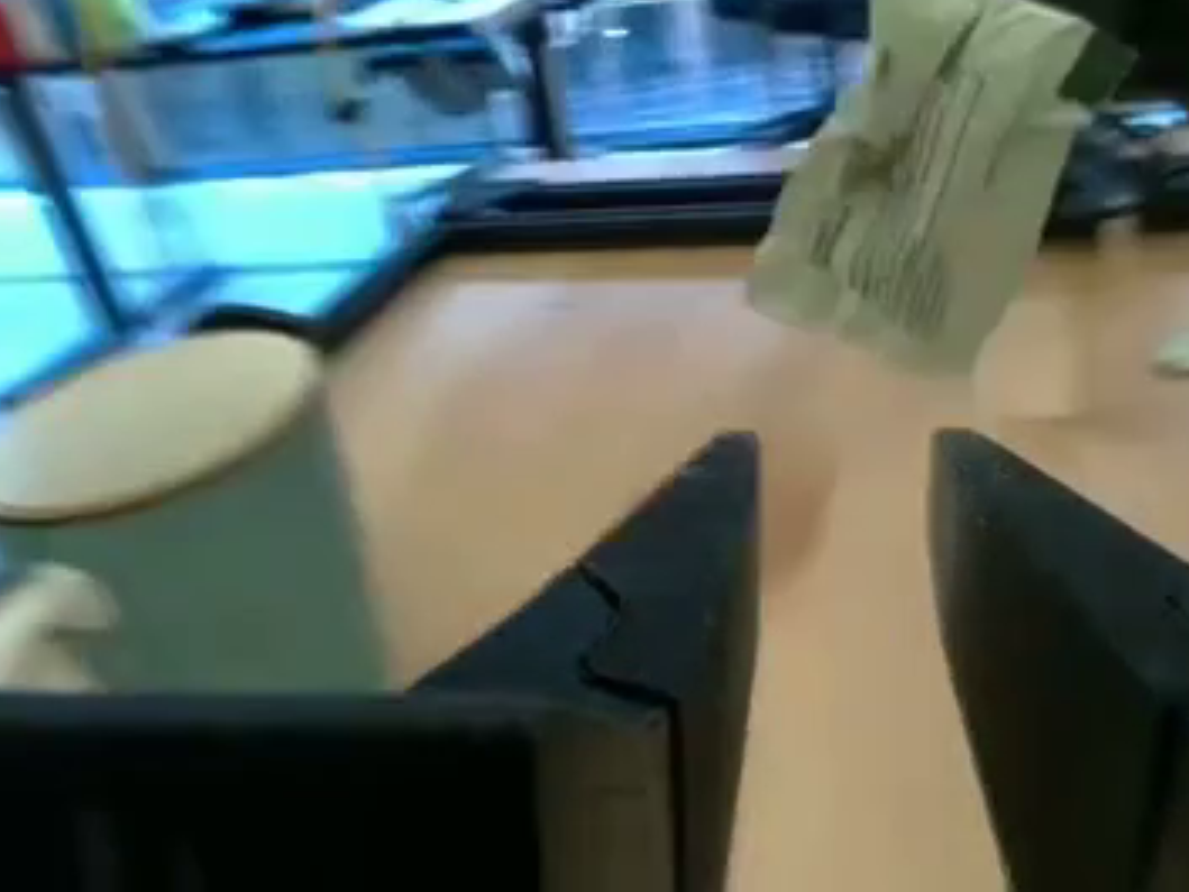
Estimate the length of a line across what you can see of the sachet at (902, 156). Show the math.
True size ≈ 2.9 cm
Endpoints: (822, 126), (1049, 212)
Size in the image = √((1049 - 822)² + (212 - 126)²) = 243 px
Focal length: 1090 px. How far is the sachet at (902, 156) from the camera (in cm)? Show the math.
Depth = focal length × true size / size in the image = 1090 × 2.9 / 243 = 13.0 cm
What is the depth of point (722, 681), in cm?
7.8
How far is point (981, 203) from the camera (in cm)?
12.8
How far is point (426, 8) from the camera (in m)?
2.060
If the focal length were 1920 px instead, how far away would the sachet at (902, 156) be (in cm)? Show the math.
Depth = focal length × true size / size in the image = 1920 × 2.9 / 243 = 22.9 cm
